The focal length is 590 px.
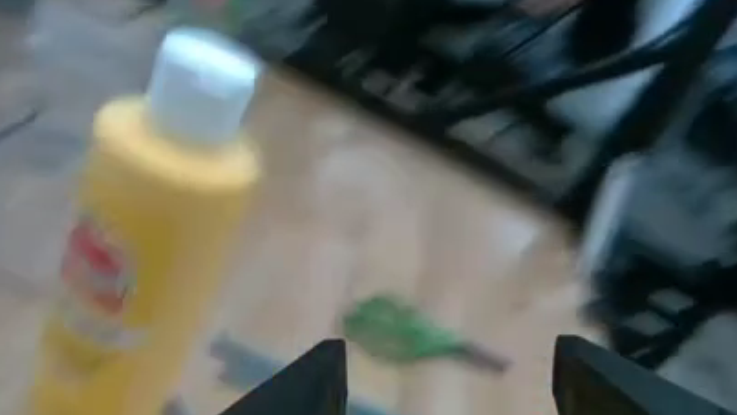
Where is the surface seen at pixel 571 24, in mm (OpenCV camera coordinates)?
(229, -205, 674)

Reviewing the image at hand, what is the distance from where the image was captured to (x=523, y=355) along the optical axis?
448 millimetres

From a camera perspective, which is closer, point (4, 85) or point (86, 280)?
point (86, 280)

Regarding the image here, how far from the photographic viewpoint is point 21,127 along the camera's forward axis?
38.4 cm

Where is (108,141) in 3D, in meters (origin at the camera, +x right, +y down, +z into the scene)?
(-0.073, -0.018, 0.171)

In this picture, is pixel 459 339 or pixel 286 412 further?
pixel 459 339

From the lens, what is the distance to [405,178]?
62.5 cm

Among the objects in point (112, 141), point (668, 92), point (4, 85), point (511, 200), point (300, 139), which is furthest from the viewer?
point (511, 200)

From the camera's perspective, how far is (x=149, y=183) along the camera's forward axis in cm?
17.1

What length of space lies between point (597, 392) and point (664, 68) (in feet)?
2.222

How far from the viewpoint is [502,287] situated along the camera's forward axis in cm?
52.7

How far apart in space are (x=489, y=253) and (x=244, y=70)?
43.3 centimetres

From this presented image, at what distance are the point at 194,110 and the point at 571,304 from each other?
489mm

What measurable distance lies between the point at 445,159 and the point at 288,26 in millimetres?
247

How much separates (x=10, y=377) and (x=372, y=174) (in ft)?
1.293

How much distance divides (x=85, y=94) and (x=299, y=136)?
0.193 meters

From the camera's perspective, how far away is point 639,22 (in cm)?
65.8

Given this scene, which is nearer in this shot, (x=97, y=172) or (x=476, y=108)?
(x=97, y=172)

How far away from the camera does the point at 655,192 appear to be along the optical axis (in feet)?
2.476

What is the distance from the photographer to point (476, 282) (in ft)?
1.682

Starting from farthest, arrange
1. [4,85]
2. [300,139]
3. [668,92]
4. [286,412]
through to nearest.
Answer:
[668,92], [300,139], [4,85], [286,412]

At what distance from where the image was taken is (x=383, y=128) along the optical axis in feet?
2.372

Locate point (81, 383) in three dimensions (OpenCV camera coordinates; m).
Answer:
(-0.100, 0.061, 0.205)
